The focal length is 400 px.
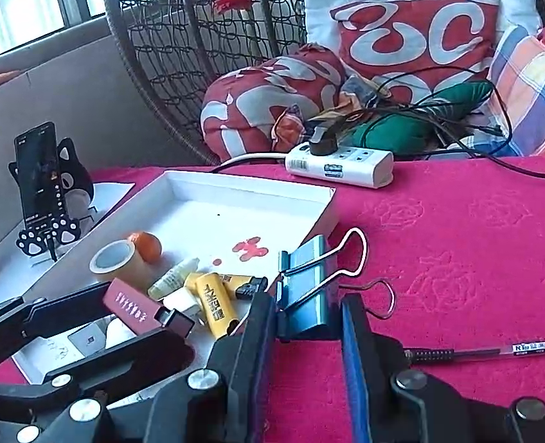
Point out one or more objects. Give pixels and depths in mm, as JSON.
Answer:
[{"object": "phone stand", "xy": [44, 189], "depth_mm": 488}, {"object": "blue binder clip", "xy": [303, 287], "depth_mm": 124}, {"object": "pen", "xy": [491, 352], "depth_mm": 229}]

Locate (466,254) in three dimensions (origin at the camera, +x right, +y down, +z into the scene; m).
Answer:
(0.169, 0.031, 0.317)

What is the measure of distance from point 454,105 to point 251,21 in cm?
51.5

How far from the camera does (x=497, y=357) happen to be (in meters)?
0.227

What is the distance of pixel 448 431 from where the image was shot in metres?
0.062

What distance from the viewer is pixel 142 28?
24.91 inches

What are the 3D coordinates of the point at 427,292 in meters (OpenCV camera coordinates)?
(0.124, 0.058, 0.299)

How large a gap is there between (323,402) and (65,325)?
0.559 feet

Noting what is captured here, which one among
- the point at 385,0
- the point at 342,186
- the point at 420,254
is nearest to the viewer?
the point at 420,254

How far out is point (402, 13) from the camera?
0.755 m

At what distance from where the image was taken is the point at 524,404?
0.064 metres

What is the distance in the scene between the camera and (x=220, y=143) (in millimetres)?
594

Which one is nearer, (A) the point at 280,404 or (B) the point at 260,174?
(A) the point at 280,404

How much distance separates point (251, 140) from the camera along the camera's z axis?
1.892 ft

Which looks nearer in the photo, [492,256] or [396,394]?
[396,394]

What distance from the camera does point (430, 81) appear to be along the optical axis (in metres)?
0.737

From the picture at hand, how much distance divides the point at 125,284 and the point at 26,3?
3.071 feet

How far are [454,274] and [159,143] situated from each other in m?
0.780
